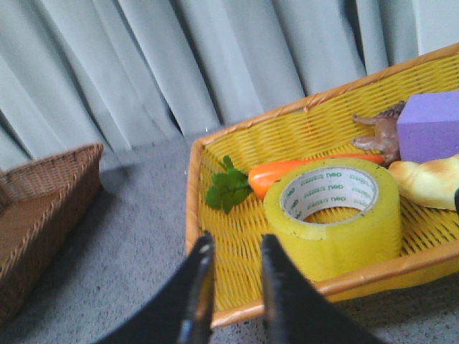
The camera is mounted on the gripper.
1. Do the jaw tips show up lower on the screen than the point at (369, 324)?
no
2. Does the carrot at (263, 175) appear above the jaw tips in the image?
yes
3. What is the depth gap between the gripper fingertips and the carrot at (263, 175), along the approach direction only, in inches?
10.0 in
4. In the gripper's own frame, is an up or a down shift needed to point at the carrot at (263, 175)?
down
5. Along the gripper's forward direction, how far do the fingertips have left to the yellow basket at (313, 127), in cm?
33.4 cm
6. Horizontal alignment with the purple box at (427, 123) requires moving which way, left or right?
right
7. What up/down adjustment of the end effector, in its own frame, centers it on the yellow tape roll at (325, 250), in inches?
down by 3.1 in
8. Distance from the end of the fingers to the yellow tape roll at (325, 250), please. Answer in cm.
16.2 cm
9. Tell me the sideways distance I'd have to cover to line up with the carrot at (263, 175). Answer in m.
right by 0.037 m
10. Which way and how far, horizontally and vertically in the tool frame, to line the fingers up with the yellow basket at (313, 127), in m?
right by 0.107 m / down by 0.041 m
